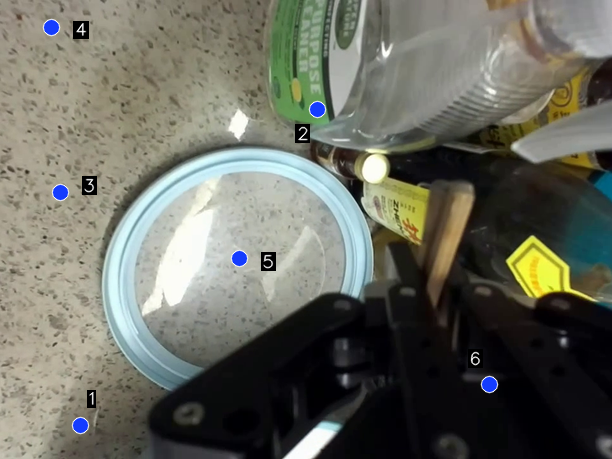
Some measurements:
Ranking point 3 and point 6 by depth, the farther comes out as point 3.
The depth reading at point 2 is 232 millimetres.
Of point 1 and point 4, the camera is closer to point 4.
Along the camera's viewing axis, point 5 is 338 millimetres out.
